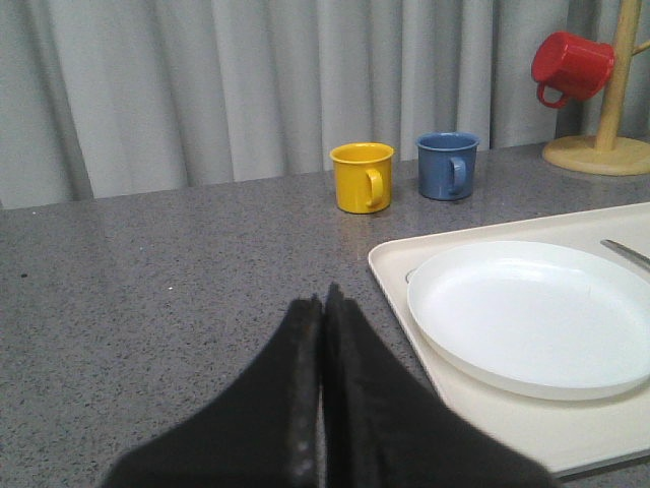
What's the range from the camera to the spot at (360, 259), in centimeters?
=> About 50.3 centimeters.
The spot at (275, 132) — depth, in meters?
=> About 0.736 meters.
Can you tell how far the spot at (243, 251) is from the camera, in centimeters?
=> About 53.6 centimeters.
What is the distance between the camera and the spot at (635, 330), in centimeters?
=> About 36.5 centimeters.
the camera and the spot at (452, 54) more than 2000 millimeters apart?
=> No.
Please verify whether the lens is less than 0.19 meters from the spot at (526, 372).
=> No.
